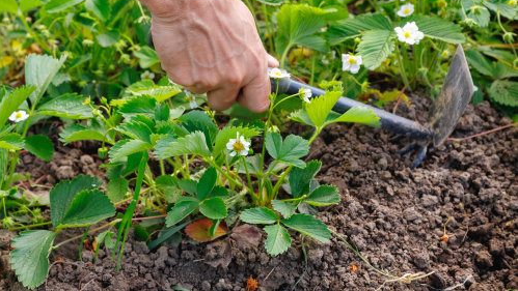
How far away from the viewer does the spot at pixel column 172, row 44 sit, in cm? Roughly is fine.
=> 73 centimetres
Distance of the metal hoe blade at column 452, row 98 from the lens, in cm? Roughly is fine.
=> 82 centimetres
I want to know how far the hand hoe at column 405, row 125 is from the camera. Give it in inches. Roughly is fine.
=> 33 inches
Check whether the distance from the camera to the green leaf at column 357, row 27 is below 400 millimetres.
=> no
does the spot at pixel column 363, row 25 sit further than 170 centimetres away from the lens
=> no
